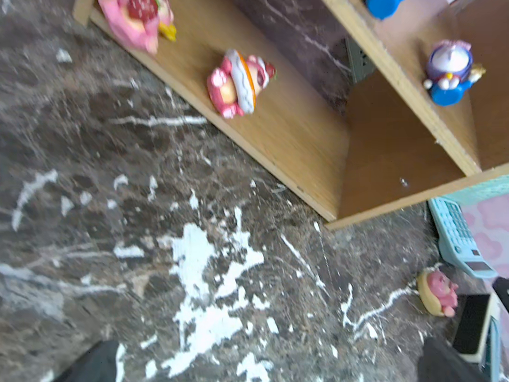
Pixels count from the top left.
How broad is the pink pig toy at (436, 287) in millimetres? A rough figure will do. 50
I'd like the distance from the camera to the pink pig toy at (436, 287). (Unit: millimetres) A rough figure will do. 451
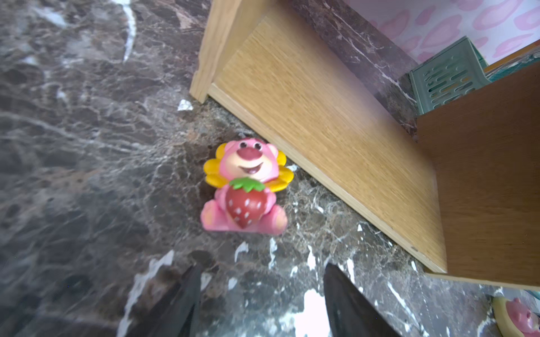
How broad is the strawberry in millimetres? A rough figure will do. 22
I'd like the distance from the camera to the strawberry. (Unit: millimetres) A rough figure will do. 98
